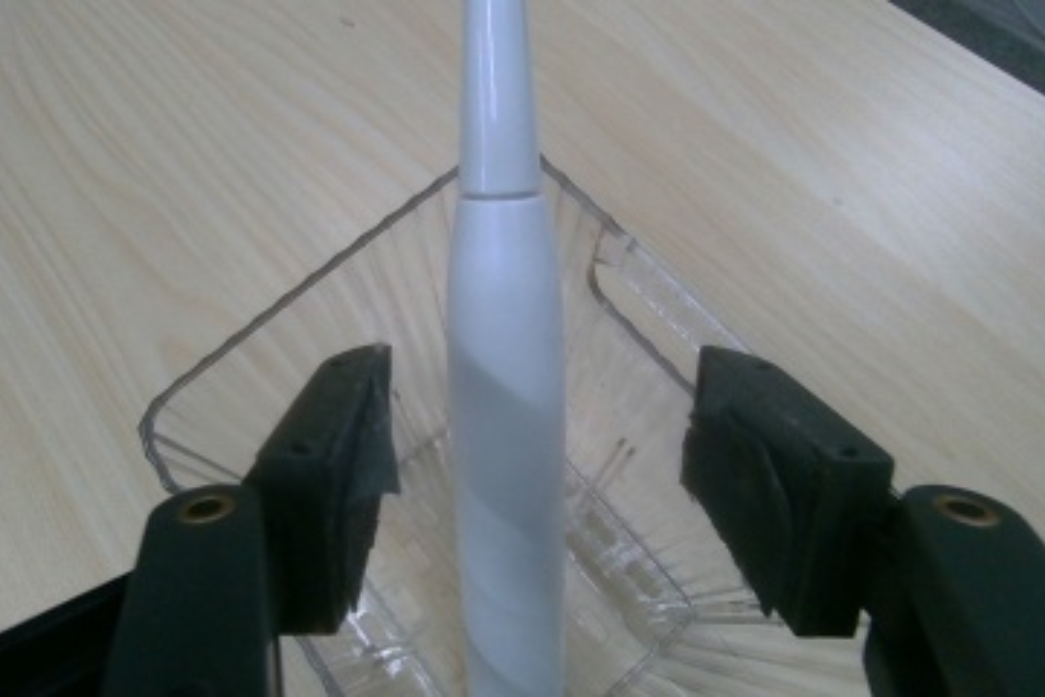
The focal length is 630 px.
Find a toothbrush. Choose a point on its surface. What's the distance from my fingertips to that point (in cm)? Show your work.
Where the fingertips would meet: at (533, 385), depth ≈ 11.2 cm
Toothbrush: at (503, 286), depth ≈ 11.2 cm
Forward = object depth - fingertip depth = 11.2 - 11.2 = 0.0 cm
Right of the fingertips ≈ -0.5 cm
Down from the fingertips ≈ -1.8 cm
Total distance = √(forward² + right² + down²) = √(0.0² + (-0.5)² + (-1.8)²) = 1.9 cm
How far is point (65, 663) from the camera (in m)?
0.062
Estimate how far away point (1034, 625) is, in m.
0.052
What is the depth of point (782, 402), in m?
0.081
